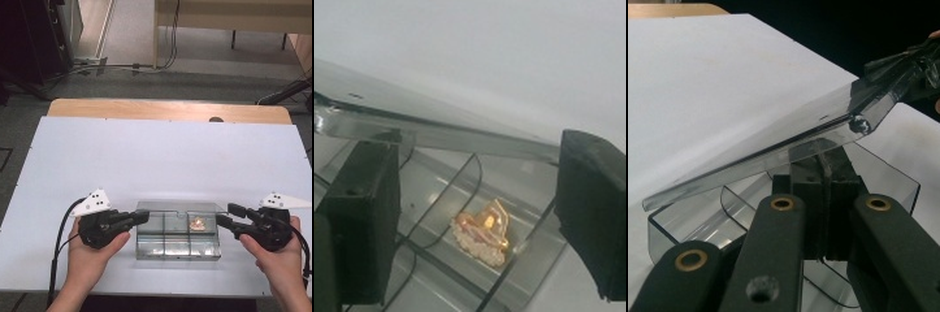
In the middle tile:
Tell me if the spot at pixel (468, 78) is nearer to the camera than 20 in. Yes
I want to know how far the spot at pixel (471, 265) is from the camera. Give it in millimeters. About 196 mm
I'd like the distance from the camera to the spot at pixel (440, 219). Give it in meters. About 0.219 m
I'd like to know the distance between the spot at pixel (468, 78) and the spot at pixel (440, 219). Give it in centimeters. About 12.1 cm
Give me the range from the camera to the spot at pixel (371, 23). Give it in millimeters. About 390 mm
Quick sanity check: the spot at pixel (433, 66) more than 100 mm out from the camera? Yes
